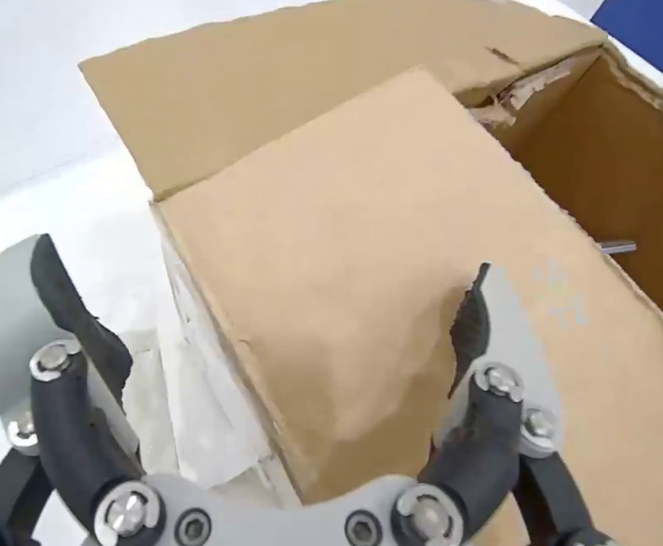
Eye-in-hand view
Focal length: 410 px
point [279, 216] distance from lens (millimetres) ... 111
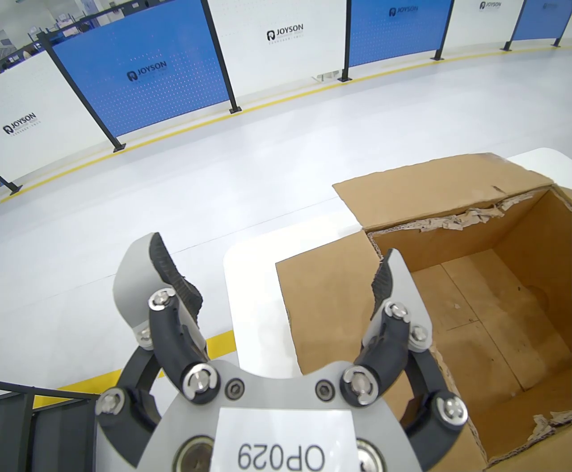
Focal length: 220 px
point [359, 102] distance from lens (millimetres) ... 2199
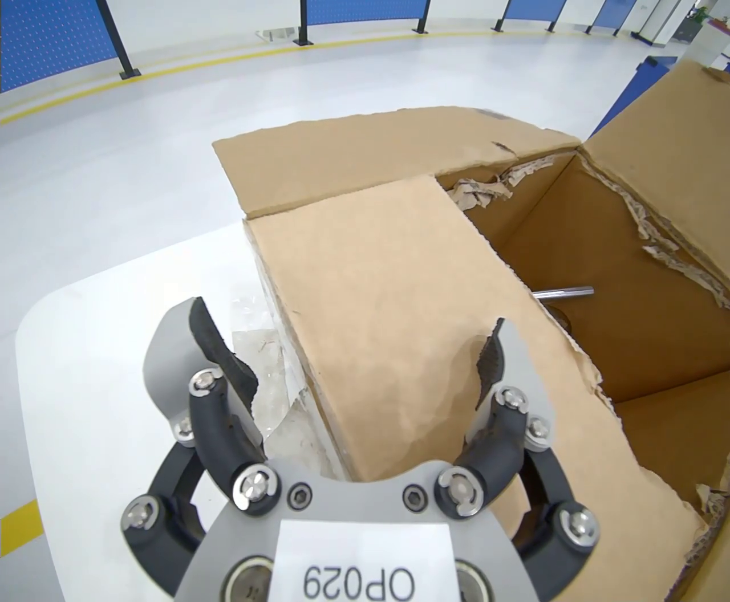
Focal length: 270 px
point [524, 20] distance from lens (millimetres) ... 3507
